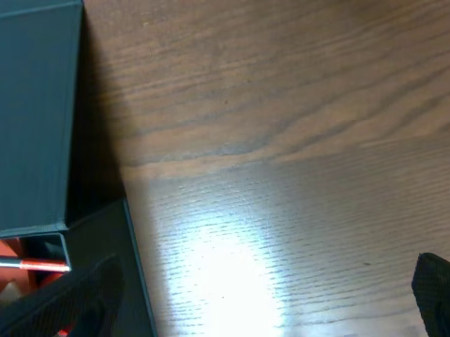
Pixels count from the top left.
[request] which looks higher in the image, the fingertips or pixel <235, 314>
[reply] the fingertips
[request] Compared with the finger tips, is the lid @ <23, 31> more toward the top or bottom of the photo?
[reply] top
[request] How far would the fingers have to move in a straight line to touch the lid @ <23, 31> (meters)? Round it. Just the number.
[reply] 0.29
